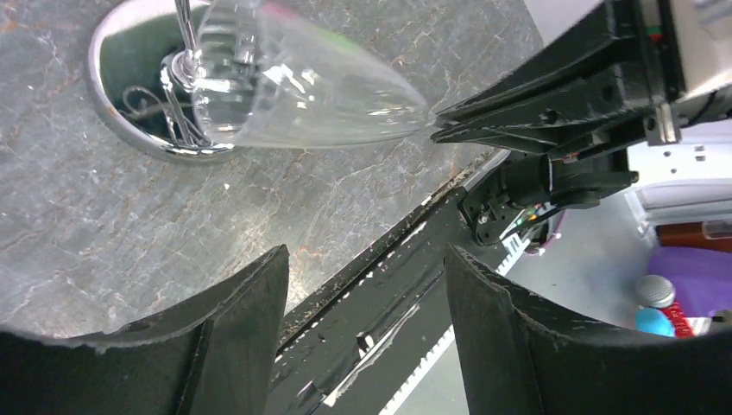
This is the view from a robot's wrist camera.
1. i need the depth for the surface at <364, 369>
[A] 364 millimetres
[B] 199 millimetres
A
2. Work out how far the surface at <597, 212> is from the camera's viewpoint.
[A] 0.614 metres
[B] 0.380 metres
A
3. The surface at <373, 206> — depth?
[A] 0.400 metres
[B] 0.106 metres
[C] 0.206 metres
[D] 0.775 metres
A
